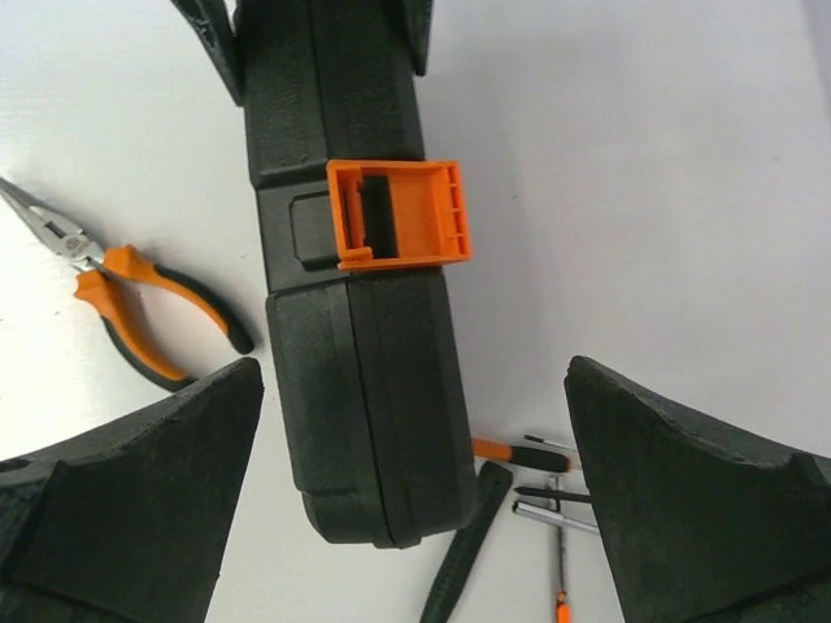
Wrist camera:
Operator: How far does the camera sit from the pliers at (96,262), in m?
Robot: The camera is 0.275 m from the pliers at (96,262).
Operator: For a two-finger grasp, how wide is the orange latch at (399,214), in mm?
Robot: It's about 46 mm across.
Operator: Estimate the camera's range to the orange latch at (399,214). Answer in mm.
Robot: Roughly 180 mm.
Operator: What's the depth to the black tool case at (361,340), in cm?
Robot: Depth: 17.5 cm.
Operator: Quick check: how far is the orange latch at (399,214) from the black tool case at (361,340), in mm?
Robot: They're about 46 mm apart.
